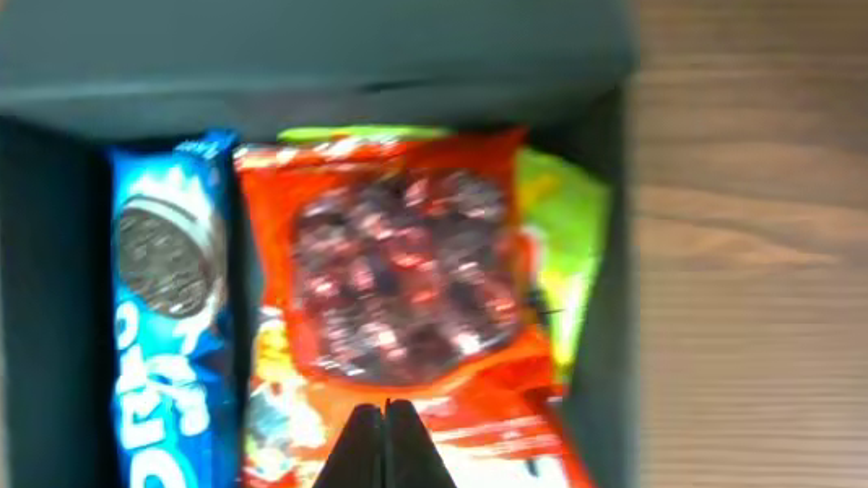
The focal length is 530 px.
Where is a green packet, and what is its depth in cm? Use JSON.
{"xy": [566, 252], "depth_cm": 17.8}
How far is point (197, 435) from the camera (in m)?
0.198
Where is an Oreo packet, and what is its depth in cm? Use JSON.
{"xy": [169, 350], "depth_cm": 19.6}
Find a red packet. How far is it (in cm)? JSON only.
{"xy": [397, 285], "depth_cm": 17.8}
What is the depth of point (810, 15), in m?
0.225
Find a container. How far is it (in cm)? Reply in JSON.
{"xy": [31, 318], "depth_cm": 17.4}
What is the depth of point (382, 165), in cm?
18.7
